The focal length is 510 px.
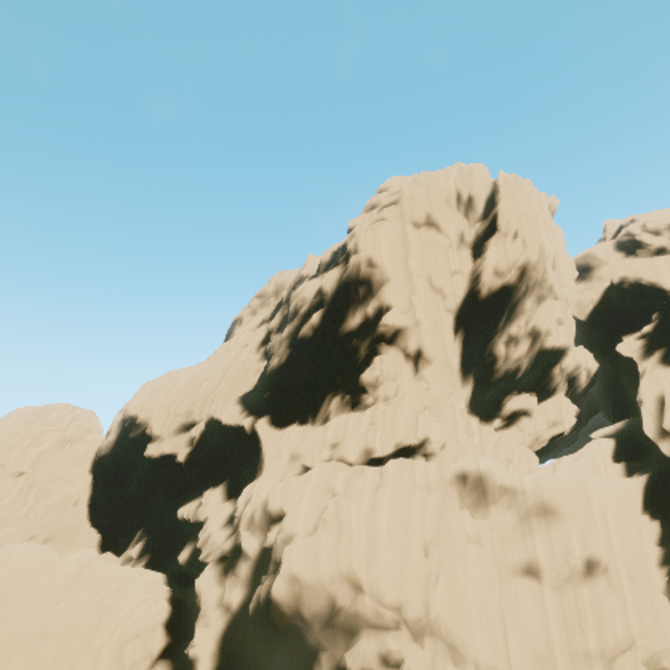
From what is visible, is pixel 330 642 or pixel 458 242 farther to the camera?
pixel 458 242

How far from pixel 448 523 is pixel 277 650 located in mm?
9476

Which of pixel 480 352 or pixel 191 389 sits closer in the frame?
pixel 480 352

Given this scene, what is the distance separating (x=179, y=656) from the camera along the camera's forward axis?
91.5 ft

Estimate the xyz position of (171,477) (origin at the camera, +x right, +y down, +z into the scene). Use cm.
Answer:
(-1253, 1105, 4103)

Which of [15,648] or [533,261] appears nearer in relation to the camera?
[15,648]

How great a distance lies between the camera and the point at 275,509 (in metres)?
26.4

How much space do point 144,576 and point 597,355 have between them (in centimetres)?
3950

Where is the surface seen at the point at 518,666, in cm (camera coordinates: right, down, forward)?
(781, 1394, 2136)

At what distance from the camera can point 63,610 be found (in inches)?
1192

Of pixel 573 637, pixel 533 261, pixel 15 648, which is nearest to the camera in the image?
pixel 573 637

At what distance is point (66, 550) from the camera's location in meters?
42.4

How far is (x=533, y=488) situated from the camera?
78.8ft

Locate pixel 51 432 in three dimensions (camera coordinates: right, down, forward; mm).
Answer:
(-25678, 8887, 48927)

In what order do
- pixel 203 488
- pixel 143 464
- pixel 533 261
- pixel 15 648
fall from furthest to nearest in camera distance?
pixel 143 464 > pixel 203 488 > pixel 533 261 > pixel 15 648

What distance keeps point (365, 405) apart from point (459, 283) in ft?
33.9

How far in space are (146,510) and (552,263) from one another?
37.3 metres

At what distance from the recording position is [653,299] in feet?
132

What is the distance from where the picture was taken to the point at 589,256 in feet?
165

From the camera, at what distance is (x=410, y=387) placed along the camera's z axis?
29.8 meters

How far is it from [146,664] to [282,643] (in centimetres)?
1061

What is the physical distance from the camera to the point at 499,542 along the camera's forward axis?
77.8 ft

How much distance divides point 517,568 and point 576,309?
102 feet
